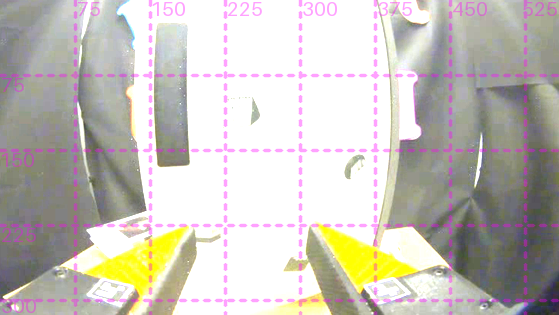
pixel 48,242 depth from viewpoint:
63 cm
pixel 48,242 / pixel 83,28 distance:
115 cm
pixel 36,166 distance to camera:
62 cm
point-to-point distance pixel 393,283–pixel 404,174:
101 cm
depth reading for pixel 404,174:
97 cm
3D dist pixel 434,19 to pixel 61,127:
175 cm
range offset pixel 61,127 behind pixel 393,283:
65 cm
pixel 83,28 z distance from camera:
74 cm
